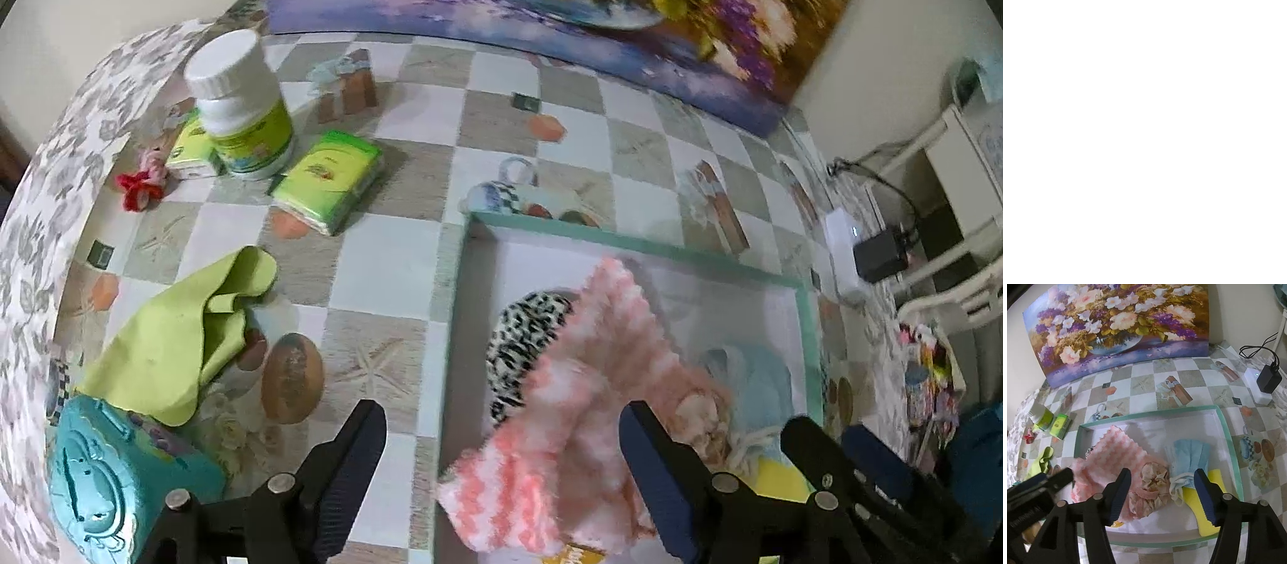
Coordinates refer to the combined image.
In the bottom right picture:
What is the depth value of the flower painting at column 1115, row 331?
31.0 centimetres.

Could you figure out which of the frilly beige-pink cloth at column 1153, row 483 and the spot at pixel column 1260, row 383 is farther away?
The spot at pixel column 1260, row 383, by depth.

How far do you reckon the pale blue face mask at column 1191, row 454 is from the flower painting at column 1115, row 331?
Just about 37.4 centimetres.

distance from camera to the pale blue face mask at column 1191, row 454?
About 18.6 centimetres.

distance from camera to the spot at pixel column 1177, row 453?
About 20.0 centimetres from the camera.

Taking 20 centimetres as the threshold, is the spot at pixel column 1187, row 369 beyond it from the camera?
yes

